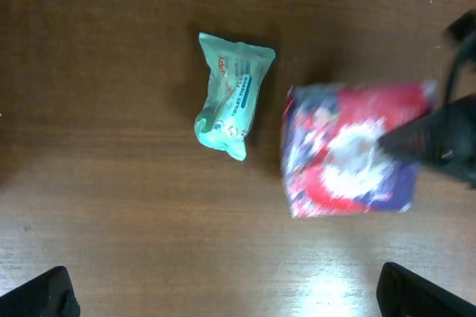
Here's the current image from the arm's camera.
From the fingertips, the distance to the green wipes packet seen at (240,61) comes to 26.2 cm.
